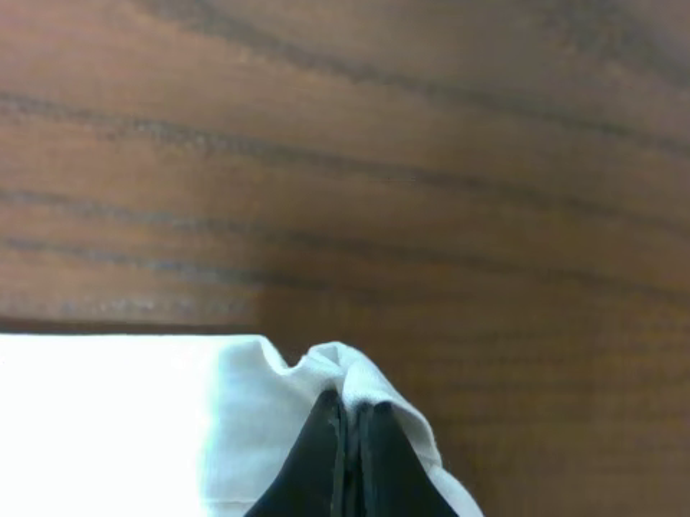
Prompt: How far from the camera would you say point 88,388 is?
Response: The camera is 0.097 m from point 88,388.

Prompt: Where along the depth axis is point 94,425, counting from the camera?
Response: The depth is 0.096 m.

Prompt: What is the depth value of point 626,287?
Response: About 0.107 m.

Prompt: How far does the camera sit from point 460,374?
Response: 0.103 m.

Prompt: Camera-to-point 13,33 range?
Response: Around 0.100 m.

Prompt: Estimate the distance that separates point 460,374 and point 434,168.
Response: Close to 0.046 m.

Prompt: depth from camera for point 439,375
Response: Point 439,375 sits about 0.103 m away.

